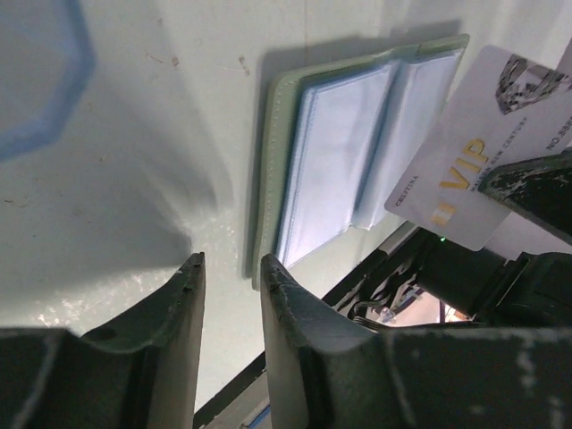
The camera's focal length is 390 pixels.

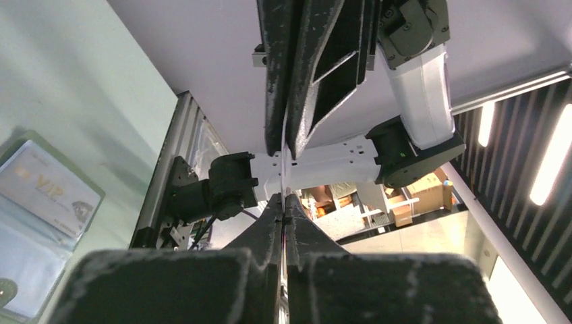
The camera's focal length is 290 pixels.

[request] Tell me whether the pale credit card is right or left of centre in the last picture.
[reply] left
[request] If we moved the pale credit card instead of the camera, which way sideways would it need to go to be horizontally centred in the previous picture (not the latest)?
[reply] left
